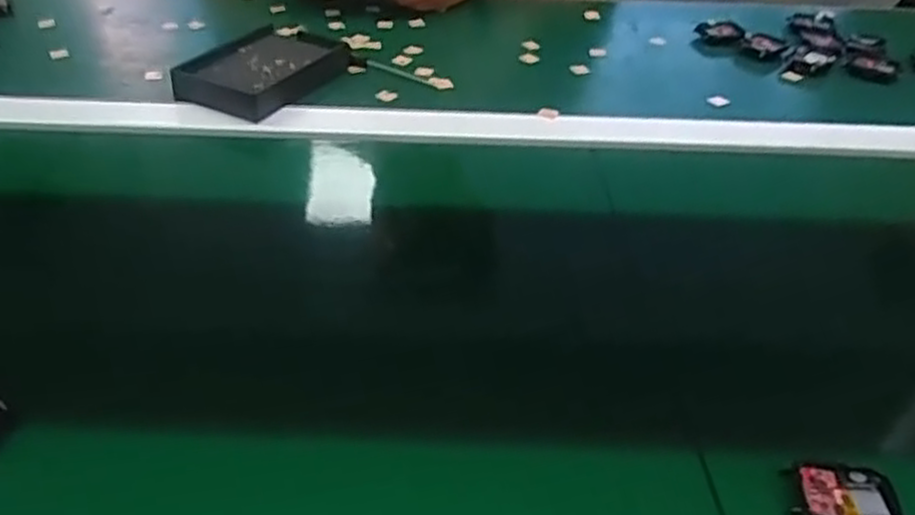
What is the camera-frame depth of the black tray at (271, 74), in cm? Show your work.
Edge pixels: (194, 104), (335, 41)
True size parallel to the image plane ≈ 13.5 cm
Size in the image = √((335 − 194)² + (104 − 41)²) = 154 px
Focal length ≈ 750 px
Depth = focal length × true size / size in the image = 750 × 13.5 / 154 = 65.7 cm
